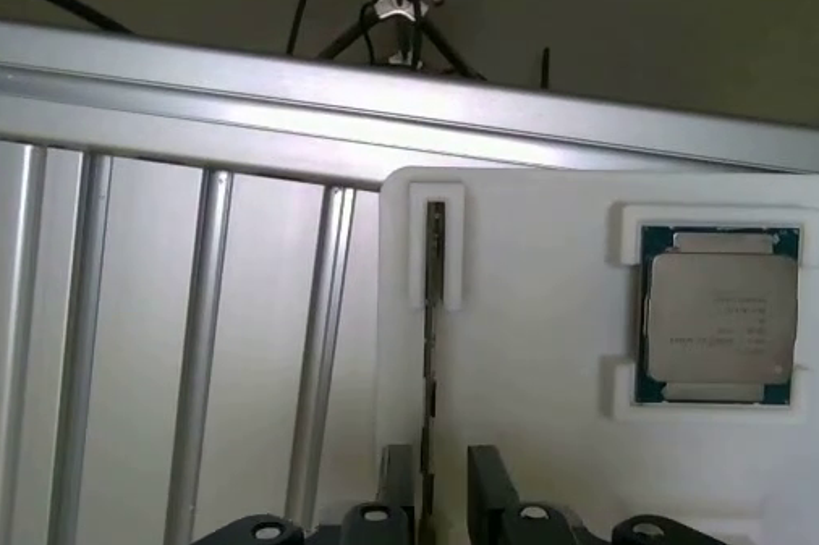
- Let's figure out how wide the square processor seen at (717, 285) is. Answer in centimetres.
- 4.3 centimetres
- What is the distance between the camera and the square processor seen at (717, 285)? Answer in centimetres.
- 18.1 centimetres
